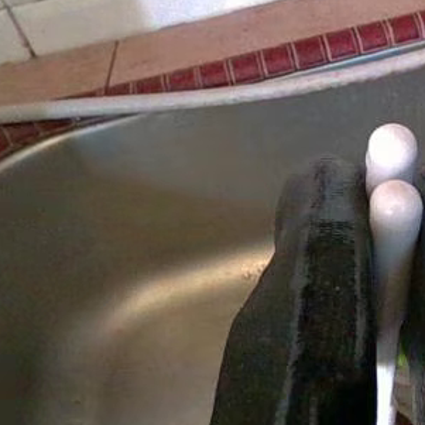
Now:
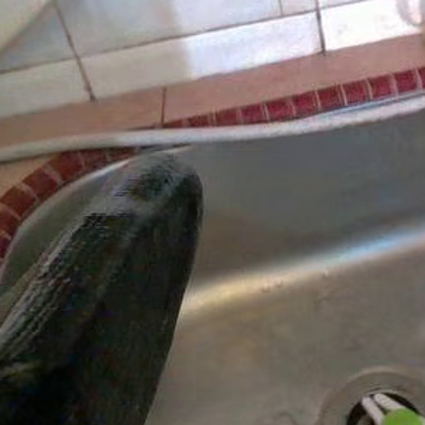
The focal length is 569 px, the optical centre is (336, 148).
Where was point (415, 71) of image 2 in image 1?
[417, 15]
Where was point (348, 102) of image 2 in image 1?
[332, 57]
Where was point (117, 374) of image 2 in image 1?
on the gripper
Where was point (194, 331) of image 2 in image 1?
[157, 328]
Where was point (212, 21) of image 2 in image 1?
out of view
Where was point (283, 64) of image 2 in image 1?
[258, 9]
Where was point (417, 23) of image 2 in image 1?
out of view
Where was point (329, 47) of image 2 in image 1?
out of view
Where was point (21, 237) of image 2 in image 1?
out of view
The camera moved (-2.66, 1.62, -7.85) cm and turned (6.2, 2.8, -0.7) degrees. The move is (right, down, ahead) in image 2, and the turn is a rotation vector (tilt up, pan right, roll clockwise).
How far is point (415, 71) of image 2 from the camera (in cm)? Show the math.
Match in image 1: (417, 15)
Lens distortion: small
Corrected for the turn = (417, 15) rotated by (-6.2, -2.8, 0.7) degrees = (389, 80)
Disparity in x = 389 - 415 = -26 px
Pixels from centre = 389 - 336 = 53 px
Depth = (focal length · move right - pixels from centre · move ahead) / disparity = (569 · (-2.66) - 53 · (-7.85)) / (-26) = (-1513.54 - (-416.05)) / (-26) = -1097.49 / (-26) = 42.2 cm
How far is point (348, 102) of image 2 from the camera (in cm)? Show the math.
Match in image 1: (332, 57)
Lens distortion: small
Corrected for the turn = (332, 57) rotated by (-6.2, -2.8, 0.7) degrees = (305, 119)
Disparity in x = 305 - 348 = -43 px
Pixels from centre = 305 - 336 = -31 px
Depth = (focal length · move right - pixels from centre · move ahead) / disparity = (569 · (-2.66) - (-31) · (-7.85)) / (-43) = (-1513.54 - 243.35) / (-43) = -1756.89 / (-43) = 40.9 cm
